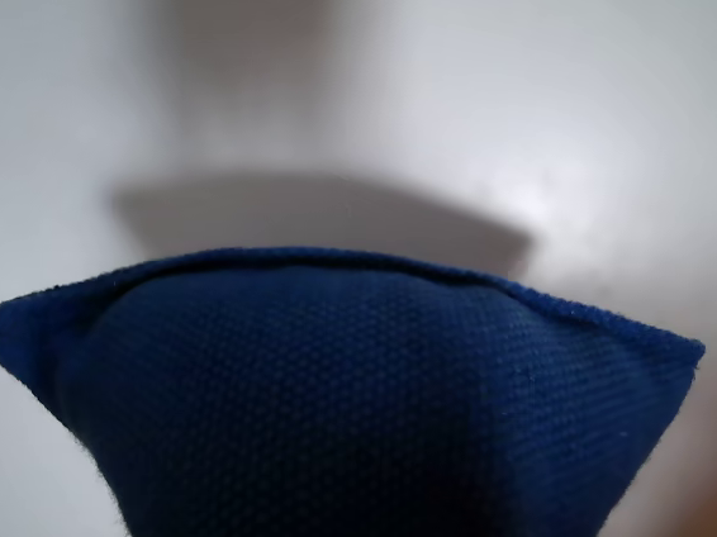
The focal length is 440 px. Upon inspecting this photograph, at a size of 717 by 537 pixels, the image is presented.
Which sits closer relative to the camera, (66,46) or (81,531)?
(66,46)

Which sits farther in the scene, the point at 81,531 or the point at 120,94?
the point at 81,531

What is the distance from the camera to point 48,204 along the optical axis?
12.7cm

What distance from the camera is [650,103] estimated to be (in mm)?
105

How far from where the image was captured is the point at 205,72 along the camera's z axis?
112mm

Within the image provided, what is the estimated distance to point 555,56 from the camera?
0.342ft

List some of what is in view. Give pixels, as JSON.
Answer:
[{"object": "bag", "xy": [347, 419]}, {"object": "white tabletop", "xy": [599, 115]}]

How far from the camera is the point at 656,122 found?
0.106 meters

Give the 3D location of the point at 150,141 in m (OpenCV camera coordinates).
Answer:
(-0.056, -0.034, 0.119)

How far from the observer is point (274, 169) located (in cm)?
11.9

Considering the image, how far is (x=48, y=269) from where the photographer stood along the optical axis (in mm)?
134

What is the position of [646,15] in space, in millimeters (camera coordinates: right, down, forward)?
(64, -56, 101)

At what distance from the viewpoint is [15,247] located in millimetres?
133

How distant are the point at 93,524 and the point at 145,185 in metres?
0.142

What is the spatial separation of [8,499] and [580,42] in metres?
0.250

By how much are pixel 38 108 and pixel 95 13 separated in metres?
0.030

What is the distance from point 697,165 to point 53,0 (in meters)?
0.161

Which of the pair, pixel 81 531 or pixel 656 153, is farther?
pixel 81 531
